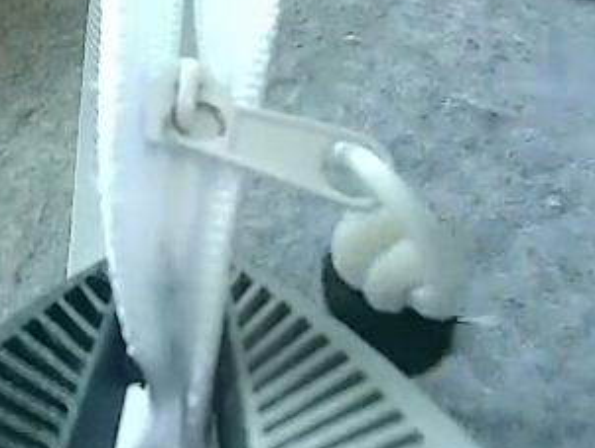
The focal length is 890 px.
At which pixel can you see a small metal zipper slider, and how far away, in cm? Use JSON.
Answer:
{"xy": [194, 113], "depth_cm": 10.3}

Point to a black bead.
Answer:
[387,326]

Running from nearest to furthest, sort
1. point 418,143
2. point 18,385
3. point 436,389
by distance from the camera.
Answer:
point 18,385 < point 436,389 < point 418,143

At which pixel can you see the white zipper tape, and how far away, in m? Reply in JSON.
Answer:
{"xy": [140, 48], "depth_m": 0.105}

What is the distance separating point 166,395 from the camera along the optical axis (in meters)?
0.121

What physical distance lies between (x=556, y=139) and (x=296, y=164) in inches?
8.22

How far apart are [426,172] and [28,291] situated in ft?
0.476

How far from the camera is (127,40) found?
0.340 ft

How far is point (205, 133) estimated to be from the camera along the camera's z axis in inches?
4.10

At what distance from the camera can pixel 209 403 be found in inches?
4.73

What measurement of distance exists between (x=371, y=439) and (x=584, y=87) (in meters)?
0.232

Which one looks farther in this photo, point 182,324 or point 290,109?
point 290,109

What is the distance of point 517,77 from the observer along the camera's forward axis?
0.311 metres

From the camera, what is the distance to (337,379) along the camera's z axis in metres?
0.104

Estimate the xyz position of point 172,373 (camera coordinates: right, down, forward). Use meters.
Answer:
(-0.017, 0.020, 0.120)

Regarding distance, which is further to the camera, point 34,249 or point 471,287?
point 34,249

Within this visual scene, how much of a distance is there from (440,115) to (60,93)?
0.534 ft

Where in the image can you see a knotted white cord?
(396, 255)

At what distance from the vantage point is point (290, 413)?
3.98 inches

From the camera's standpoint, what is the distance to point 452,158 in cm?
30.0

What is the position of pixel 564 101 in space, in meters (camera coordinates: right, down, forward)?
(0.086, -0.040, 0.301)
